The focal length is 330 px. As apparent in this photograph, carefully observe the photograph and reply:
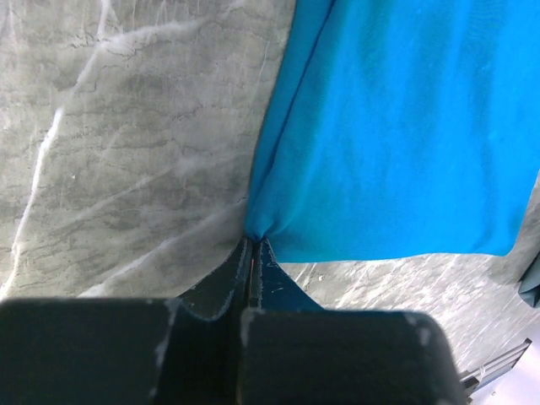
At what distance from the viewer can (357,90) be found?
0.135m

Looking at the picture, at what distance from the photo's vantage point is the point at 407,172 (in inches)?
6.68

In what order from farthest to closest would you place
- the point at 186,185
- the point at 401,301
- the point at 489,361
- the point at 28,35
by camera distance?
the point at 489,361, the point at 401,301, the point at 186,185, the point at 28,35

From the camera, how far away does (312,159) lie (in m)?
0.135

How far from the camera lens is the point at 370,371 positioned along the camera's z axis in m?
0.030

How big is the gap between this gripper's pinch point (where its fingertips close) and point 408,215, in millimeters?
92

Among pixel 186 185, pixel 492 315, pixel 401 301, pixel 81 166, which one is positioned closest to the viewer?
pixel 81 166

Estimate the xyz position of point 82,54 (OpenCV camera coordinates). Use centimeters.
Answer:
(-5.1, -4.1, 9.0)

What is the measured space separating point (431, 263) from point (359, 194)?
13.9cm

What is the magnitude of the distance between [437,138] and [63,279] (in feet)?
0.589

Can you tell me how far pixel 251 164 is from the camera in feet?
0.438

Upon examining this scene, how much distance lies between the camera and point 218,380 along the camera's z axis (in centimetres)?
6.2

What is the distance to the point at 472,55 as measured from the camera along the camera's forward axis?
0.509 feet

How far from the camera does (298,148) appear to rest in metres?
0.133

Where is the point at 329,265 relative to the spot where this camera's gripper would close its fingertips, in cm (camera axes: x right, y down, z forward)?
(4.1, 1.8, 4.3)

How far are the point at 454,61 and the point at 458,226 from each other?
108 mm

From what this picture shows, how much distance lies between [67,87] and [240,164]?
0.205ft

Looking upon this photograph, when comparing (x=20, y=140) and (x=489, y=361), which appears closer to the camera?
(x=20, y=140)

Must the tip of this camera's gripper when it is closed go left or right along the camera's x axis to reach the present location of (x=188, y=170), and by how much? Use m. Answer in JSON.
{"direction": "left", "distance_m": 0.024}

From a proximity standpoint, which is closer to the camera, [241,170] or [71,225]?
[71,225]

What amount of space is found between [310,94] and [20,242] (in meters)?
0.112

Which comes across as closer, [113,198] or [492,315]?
[113,198]

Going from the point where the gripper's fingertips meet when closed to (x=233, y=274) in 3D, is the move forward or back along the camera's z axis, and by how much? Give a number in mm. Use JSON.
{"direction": "back", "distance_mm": 52}

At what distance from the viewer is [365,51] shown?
12.8 centimetres

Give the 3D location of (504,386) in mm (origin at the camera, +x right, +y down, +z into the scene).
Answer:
(485, 375, 672)

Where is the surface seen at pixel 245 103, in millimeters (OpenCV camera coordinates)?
(-8, -37, 120)
